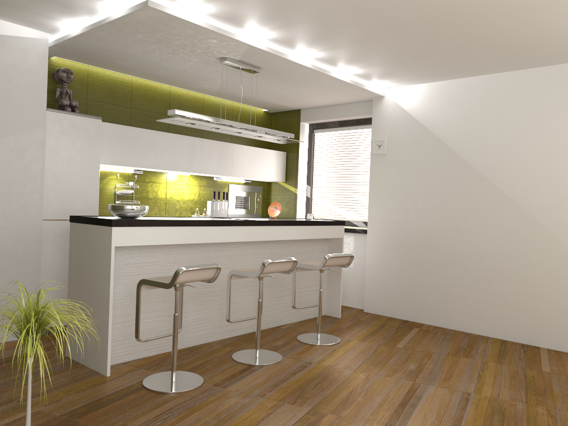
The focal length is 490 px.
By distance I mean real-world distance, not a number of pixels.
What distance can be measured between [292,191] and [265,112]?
4.11 feet

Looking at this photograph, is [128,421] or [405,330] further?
[405,330]

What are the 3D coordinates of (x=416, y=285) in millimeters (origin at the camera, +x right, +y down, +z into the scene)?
(1530, 837, 5688)

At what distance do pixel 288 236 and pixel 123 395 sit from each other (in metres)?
2.29

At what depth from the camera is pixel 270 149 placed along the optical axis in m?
7.39

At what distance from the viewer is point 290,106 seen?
682 cm

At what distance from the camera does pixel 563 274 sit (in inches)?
185

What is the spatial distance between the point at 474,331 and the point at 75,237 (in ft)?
13.3

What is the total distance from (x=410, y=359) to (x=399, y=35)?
276cm

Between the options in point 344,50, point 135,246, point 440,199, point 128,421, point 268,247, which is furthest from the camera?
point 440,199

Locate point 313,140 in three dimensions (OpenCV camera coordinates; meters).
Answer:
(0.43, -1.04, 7.09)

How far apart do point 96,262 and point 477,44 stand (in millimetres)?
3641

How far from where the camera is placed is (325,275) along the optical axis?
230 inches

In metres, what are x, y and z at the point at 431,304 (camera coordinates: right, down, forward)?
(1.67, 1.04, 5.56)

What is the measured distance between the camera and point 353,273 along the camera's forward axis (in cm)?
639

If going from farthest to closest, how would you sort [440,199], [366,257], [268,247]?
[366,257], [440,199], [268,247]

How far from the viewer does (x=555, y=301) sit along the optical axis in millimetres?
4737

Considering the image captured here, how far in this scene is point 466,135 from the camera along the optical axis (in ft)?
17.5

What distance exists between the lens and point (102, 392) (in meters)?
3.24

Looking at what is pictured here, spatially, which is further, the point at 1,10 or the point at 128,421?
the point at 1,10

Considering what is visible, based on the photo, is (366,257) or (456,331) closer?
(456,331)

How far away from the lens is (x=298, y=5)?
361 cm

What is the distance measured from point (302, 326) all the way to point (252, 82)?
9.08 feet
